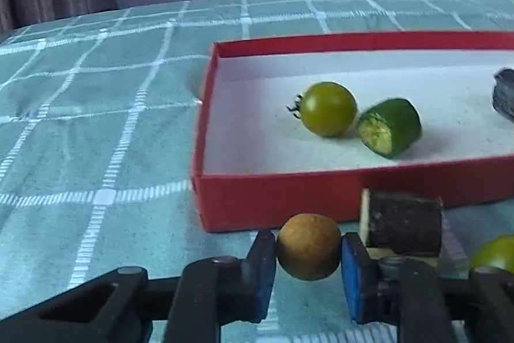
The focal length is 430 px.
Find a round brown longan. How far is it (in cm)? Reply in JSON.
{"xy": [309, 247], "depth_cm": 14.0}
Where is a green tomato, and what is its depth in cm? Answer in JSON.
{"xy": [510, 256], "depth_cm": 15.0}
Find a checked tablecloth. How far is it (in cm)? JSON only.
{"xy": [35, 140], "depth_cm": 27.7}
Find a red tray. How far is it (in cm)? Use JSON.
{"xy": [438, 184], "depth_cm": 20.2}
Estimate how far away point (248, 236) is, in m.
0.204
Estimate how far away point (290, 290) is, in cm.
17.6
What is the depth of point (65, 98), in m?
0.337
